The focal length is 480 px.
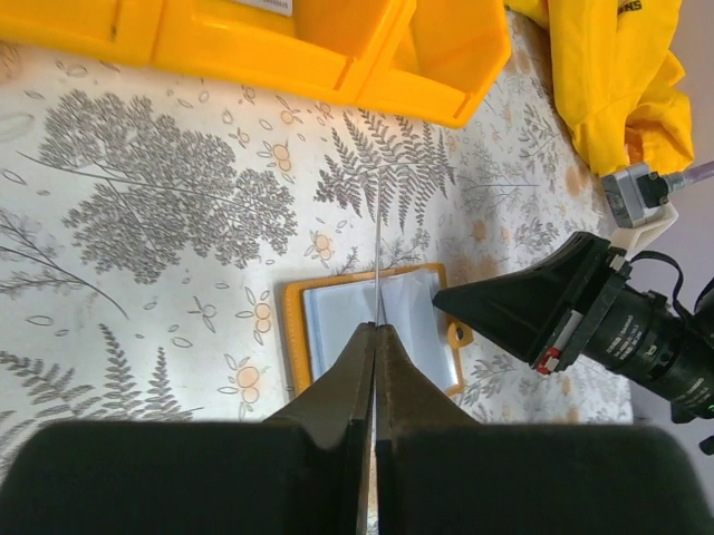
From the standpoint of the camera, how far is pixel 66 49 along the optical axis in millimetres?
195

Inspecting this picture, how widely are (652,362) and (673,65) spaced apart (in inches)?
20.49

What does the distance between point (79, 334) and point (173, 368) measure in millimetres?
44

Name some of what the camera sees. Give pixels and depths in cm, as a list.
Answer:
- card holder (339,318): 30.6 cm

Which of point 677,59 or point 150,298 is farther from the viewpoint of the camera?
point 677,59

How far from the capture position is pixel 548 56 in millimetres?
576

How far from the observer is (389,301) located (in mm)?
339

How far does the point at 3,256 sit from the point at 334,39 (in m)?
0.201

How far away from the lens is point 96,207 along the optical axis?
0.721 ft

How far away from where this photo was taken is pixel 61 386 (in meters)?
0.204

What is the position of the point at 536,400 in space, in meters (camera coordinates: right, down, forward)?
(0.178, 0.132, 0.464)

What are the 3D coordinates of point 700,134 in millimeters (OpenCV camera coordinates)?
(471, -183, 628)

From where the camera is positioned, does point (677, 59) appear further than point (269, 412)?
Yes

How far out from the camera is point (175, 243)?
0.796ft

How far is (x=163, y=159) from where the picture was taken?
243 millimetres

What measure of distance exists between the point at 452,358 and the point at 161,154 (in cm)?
24.8

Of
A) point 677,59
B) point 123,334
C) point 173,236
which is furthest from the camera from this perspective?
point 677,59

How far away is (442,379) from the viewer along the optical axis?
358 mm
